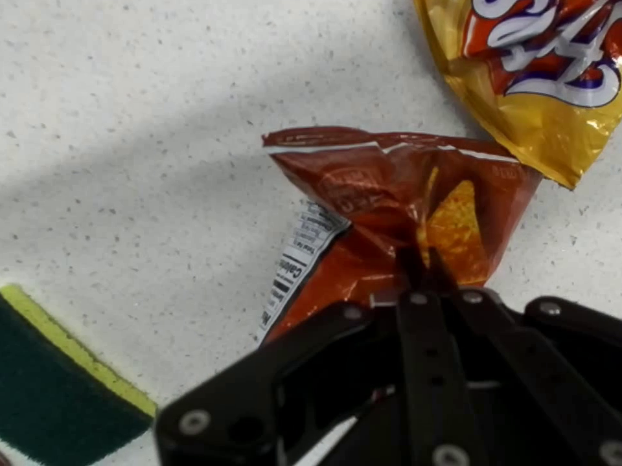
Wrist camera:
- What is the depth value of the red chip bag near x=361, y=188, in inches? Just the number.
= 6.0
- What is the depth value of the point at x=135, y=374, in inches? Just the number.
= 10.6
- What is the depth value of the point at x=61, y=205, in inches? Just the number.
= 9.0
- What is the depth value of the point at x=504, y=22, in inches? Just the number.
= 7.0
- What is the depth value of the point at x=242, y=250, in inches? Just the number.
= 9.4
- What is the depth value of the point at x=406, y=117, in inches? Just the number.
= 8.2
